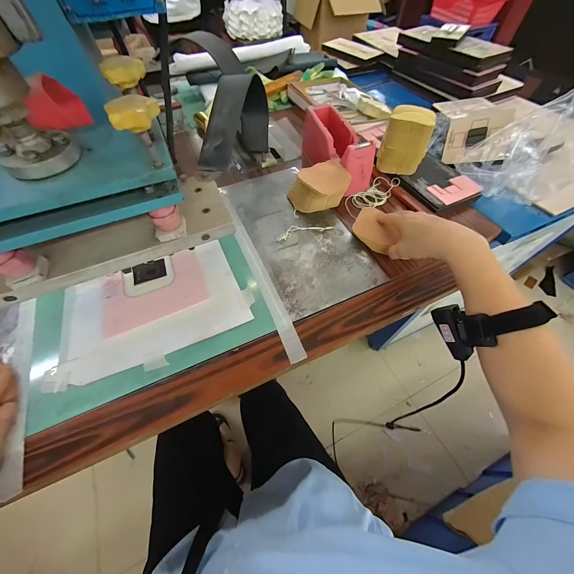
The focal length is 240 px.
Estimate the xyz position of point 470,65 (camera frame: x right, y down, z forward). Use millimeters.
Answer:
(469, -566, 618)

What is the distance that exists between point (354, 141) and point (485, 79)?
0.468 meters

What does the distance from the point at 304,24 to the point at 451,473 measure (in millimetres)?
2746

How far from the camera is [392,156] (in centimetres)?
48.0

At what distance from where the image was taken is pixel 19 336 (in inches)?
13.66

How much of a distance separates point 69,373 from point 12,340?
0.114 meters

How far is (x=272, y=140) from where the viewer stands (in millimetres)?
556

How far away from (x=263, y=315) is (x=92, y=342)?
24.2 cm

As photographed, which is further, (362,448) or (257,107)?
(362,448)

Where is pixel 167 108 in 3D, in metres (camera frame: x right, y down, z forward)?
(-0.241, -0.360, 0.488)

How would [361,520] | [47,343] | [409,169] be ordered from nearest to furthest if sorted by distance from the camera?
1. [47,343]
2. [361,520]
3. [409,169]

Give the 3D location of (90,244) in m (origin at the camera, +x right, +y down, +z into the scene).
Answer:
(-0.253, -0.055, 0.311)

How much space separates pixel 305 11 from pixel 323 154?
2048 millimetres

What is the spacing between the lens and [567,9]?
3.777 feet

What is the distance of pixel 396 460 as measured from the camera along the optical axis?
35.31 inches

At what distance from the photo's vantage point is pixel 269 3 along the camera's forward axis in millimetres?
1602

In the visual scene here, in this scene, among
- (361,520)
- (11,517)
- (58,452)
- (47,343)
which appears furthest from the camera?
(11,517)

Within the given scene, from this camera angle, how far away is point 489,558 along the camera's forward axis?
182 millimetres

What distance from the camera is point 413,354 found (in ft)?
3.526

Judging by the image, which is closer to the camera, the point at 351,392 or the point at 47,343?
the point at 47,343

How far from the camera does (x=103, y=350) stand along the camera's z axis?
0.335m

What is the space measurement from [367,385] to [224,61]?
1123 mm

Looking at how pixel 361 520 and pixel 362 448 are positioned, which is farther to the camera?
pixel 362 448
